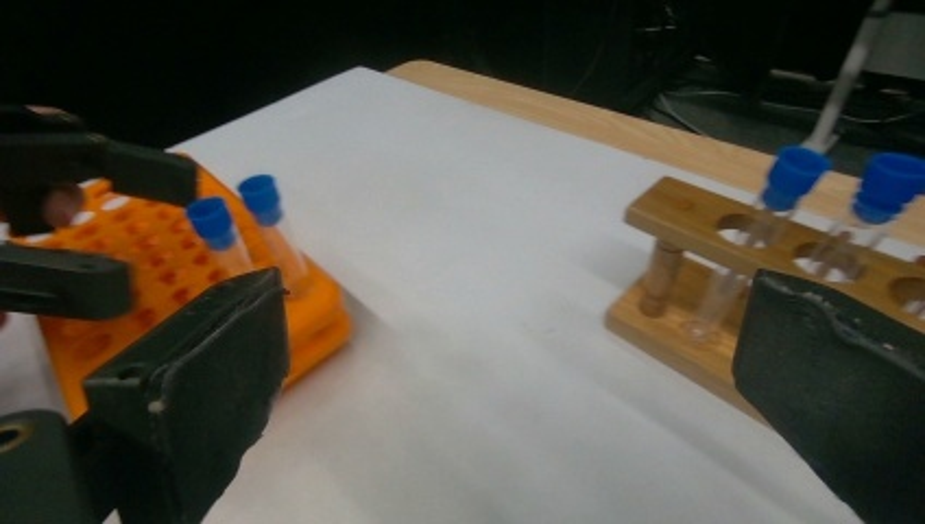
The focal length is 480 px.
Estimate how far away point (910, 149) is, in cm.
141.3
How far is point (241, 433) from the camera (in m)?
0.07
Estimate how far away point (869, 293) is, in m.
0.16
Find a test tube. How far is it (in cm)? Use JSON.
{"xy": [258, 191], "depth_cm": 20.4}
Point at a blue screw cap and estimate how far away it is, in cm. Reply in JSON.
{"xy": [206, 212], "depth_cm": 19.2}
